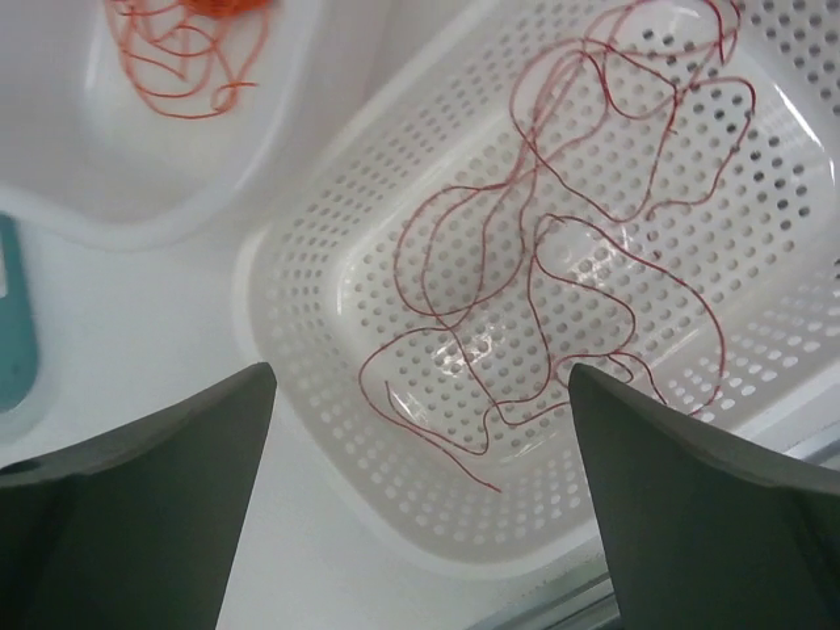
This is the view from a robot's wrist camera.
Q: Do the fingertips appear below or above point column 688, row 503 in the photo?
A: The fingertips appear above point column 688, row 503 in the photo.
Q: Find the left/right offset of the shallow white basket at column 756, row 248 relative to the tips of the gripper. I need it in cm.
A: 20.0 centimeters right, approximately.
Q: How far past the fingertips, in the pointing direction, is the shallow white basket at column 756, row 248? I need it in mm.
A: Roughly 143 millimeters ahead of the tips.
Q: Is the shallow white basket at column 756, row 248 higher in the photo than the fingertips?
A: Yes.
